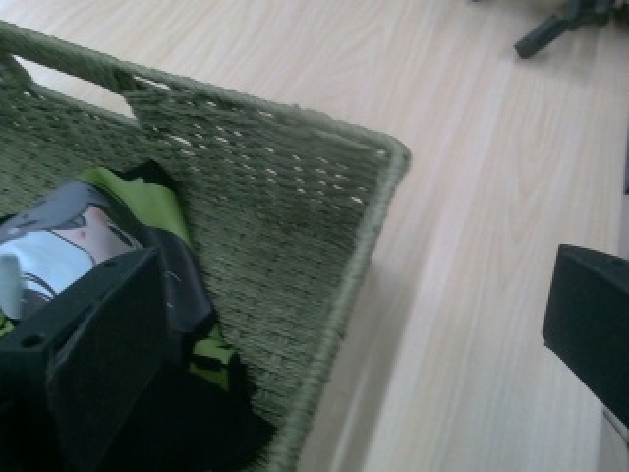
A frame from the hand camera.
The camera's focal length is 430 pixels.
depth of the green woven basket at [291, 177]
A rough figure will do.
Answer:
Approximately 24 cm
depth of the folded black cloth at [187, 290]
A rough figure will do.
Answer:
Approximately 26 cm
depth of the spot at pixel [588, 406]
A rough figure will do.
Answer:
Approximately 26 cm
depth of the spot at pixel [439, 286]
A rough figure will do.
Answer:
Approximately 29 cm
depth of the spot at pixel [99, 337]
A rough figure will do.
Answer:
Approximately 7 cm
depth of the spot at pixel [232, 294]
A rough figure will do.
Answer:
Approximately 27 cm
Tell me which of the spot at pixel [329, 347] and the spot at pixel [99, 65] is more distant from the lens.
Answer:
The spot at pixel [99, 65]
